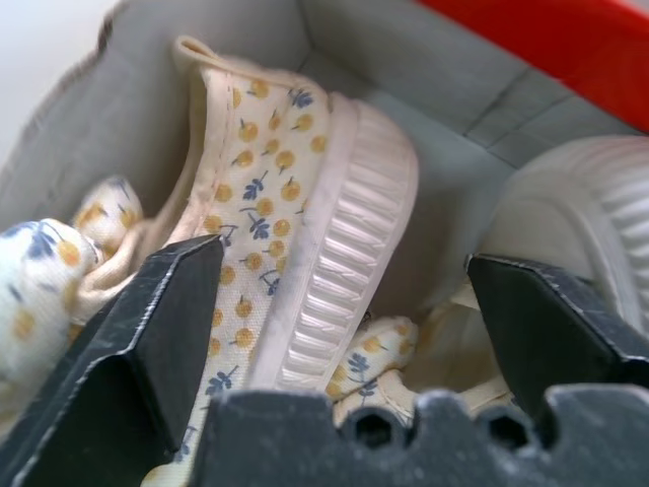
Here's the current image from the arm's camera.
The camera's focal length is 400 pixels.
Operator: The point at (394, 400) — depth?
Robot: ~10.9 cm
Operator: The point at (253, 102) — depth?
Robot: ~11.2 cm
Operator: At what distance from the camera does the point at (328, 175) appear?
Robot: ~10.9 cm
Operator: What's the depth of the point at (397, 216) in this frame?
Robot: ~10.8 cm
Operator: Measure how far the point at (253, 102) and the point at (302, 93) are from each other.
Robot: ~1.4 cm
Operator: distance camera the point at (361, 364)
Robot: ~11.4 cm
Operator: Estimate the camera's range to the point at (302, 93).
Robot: ~11.4 cm
